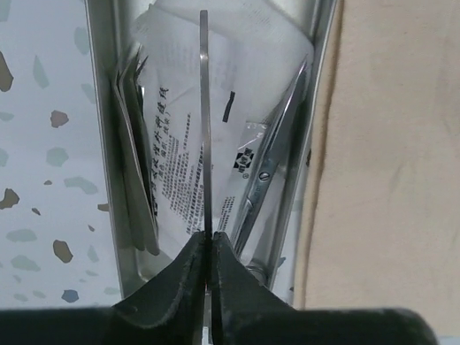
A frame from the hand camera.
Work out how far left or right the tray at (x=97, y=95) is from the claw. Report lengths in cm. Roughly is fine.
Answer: left 5
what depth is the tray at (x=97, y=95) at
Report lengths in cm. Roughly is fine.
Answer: 15
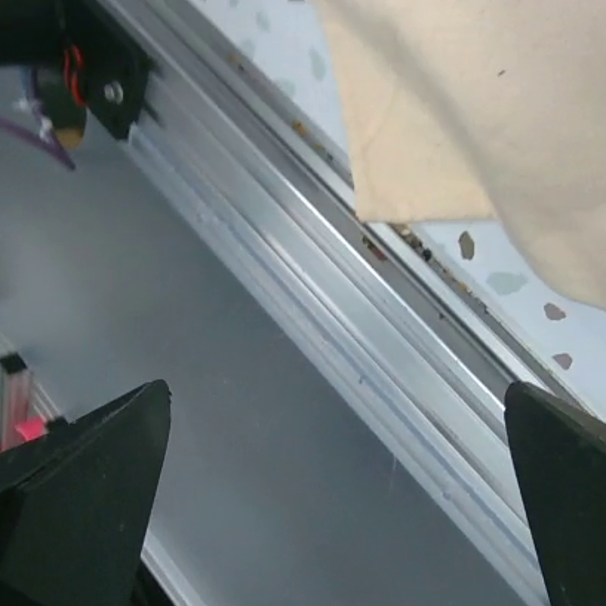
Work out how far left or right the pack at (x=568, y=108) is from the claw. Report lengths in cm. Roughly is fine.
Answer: right 7
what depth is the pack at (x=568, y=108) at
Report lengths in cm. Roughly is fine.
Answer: 17
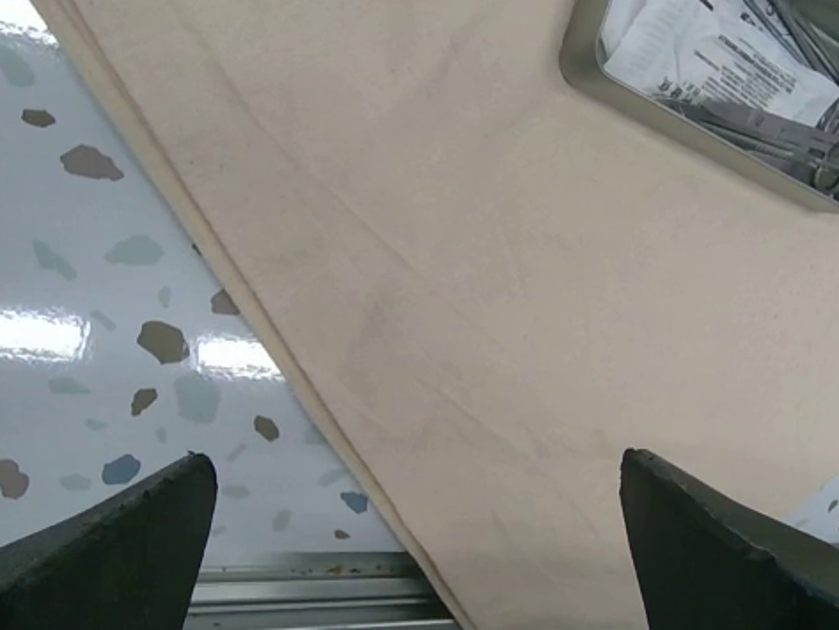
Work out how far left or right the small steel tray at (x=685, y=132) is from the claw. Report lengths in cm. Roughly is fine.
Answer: right 12
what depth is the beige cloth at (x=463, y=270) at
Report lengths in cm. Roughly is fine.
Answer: 32
